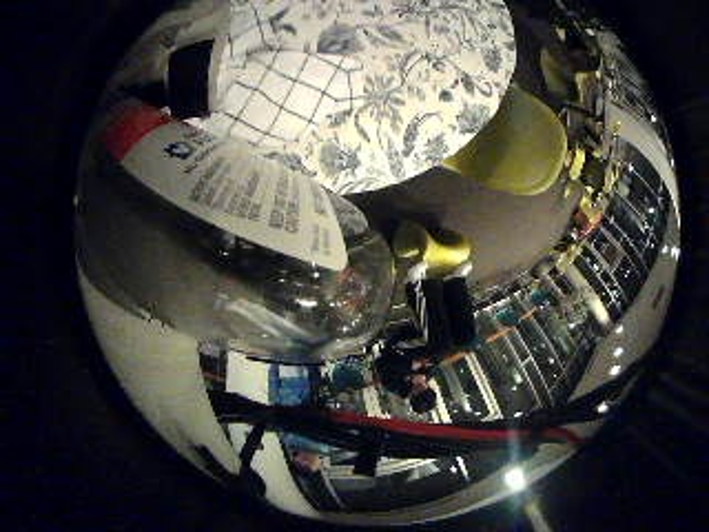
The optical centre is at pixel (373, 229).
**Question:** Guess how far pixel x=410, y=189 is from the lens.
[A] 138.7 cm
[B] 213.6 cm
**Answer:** A

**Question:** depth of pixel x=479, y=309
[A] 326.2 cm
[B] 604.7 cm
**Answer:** A

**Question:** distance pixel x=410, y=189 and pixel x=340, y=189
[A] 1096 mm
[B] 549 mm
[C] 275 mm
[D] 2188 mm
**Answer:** A

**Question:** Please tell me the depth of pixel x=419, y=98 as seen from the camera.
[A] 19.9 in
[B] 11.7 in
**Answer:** B

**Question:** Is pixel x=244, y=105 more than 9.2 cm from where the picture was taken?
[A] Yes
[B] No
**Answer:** A

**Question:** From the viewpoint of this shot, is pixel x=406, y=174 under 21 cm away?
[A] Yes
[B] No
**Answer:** B

